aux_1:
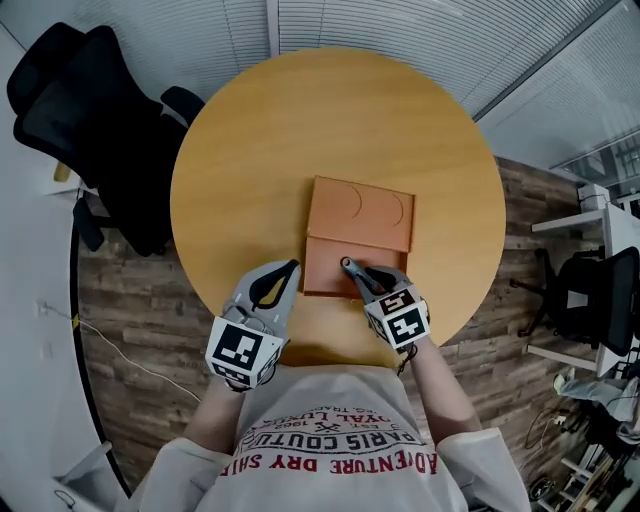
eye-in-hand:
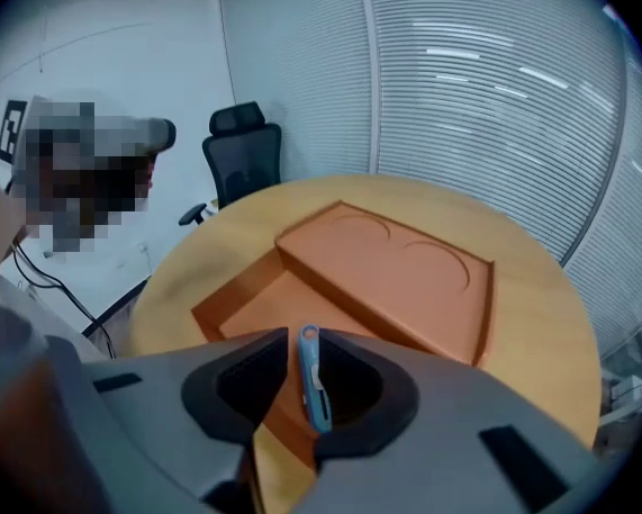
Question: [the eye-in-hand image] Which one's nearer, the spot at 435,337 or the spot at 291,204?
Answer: the spot at 435,337

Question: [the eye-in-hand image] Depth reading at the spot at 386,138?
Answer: around 66.4 cm

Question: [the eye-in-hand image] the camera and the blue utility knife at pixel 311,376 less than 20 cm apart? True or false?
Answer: true

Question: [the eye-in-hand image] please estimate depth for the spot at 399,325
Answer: around 12.9 cm

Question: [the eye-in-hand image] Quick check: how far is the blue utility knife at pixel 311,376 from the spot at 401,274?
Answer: around 13.0 cm

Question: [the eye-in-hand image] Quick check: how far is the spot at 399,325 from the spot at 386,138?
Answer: around 84.0 cm

